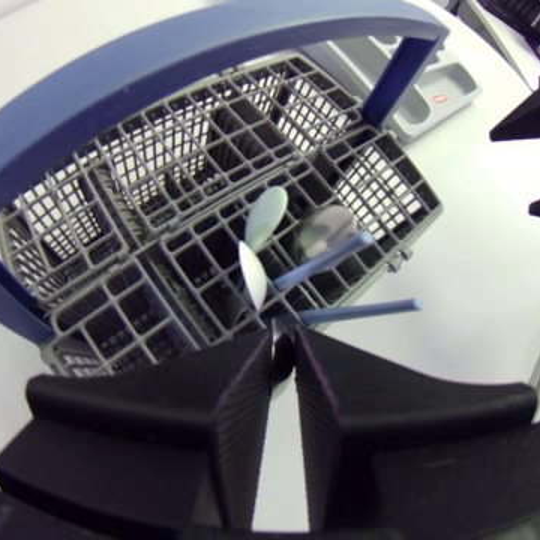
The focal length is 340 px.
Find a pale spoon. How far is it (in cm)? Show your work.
Position in the image: (263, 225)
Endpoints: (246, 243), (283, 188)
Size in the image = √((283 - 246)² + (243 - 188)²) = 66 px
Physical size ≈ 2.6 cm
Distance from the camera = focal length · physical size / size in the image = 340 · 2.6 / 66 = 13.4 cm
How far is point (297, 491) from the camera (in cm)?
21.5
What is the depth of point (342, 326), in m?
0.28
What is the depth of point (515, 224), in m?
0.41
